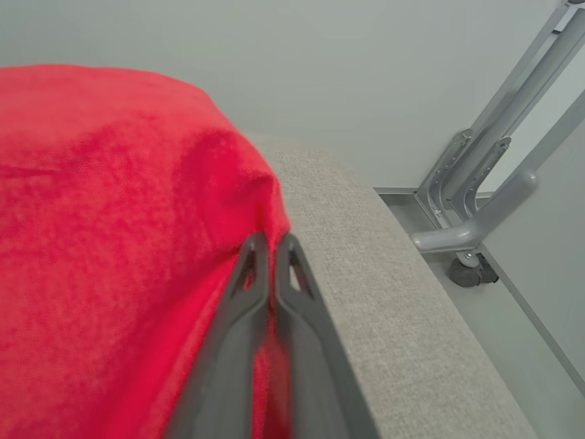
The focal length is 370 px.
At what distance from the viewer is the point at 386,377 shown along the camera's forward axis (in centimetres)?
18.3

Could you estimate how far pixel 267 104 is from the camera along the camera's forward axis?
1.894ft

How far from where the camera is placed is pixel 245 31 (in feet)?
1.585

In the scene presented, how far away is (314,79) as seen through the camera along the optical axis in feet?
1.866

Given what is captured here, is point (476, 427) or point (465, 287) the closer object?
point (476, 427)

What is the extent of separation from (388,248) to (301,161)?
10.2 cm

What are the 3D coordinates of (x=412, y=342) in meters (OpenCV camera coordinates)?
(0.066, 0.068, 0.204)

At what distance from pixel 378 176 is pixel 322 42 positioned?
328mm

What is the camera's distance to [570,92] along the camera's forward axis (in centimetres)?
62.0

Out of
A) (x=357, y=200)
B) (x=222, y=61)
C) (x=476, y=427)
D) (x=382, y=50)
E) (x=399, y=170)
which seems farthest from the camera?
(x=399, y=170)

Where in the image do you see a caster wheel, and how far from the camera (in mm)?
(468, 272), 735 mm

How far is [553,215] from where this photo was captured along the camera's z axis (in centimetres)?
59.4

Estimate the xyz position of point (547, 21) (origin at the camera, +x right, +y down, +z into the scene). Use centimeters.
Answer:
(41.2, -32.0, 59.9)

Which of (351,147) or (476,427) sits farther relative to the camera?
(351,147)

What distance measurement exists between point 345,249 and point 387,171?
1.875ft

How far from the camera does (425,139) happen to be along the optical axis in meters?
0.731

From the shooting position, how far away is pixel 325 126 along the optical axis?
0.642 m

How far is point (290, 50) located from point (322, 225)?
0.370 meters
